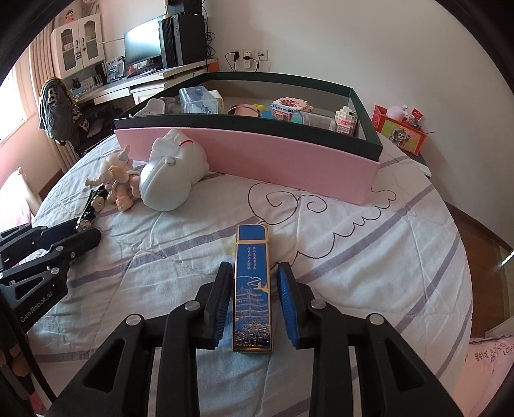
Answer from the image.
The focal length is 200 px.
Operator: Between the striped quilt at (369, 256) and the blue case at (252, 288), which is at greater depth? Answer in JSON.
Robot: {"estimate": "striped quilt"}
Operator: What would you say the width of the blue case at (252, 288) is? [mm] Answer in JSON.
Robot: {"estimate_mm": 19}
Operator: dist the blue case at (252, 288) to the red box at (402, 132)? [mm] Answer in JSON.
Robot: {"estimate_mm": 1222}
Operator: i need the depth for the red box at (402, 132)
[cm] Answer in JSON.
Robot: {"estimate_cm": 80.5}
